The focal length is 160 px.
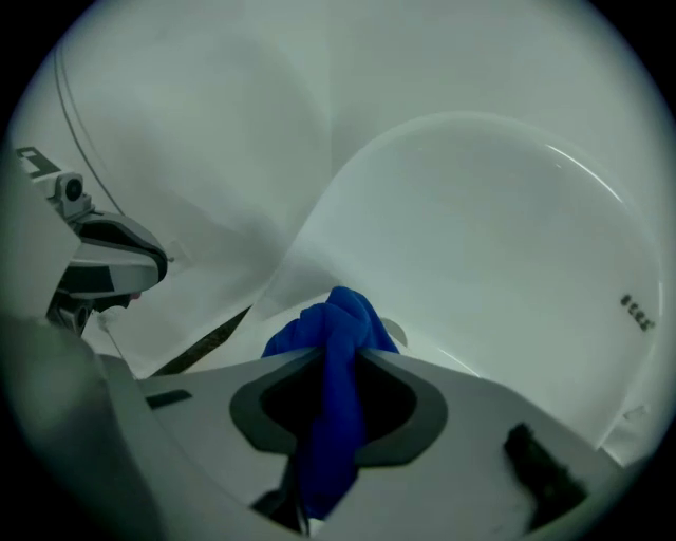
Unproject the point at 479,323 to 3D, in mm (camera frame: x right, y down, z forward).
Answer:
(116, 46, 105)

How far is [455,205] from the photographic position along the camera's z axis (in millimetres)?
96

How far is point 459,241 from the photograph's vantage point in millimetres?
101

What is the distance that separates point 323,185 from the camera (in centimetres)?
57.0

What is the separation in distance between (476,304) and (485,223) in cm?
6.4

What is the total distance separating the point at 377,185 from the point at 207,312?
0.711 m

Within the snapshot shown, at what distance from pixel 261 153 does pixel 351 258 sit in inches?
17.80

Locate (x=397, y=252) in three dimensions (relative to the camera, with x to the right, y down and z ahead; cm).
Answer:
(5.0, -1.5, 13.3)

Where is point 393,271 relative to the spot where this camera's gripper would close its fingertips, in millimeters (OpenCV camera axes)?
(55, -51, 34)

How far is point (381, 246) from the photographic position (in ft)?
0.456

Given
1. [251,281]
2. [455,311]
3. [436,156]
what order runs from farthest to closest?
[251,281] > [455,311] > [436,156]

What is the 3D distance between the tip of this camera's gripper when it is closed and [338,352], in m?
0.012

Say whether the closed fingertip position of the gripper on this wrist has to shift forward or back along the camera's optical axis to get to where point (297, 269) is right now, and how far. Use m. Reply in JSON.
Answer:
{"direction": "forward", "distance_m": 0.066}

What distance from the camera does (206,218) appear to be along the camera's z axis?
0.367 meters

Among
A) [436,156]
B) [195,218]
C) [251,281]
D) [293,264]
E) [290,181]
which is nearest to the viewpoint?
[436,156]

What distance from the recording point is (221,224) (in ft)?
1.332

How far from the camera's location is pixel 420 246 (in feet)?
0.395

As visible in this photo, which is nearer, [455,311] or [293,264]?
[455,311]

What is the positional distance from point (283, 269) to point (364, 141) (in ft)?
1.503

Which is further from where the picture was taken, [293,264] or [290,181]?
[290,181]

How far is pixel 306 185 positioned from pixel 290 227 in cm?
16.8

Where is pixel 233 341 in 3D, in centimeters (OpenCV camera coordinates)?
(-11.8, 8.1, 14.9)

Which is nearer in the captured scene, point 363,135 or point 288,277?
point 288,277

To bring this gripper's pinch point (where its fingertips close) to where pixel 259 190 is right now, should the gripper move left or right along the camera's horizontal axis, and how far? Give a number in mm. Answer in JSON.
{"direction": "left", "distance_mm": 242}

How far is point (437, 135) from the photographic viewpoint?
8.1cm

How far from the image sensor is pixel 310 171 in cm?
50.3

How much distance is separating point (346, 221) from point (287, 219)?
0.476 meters
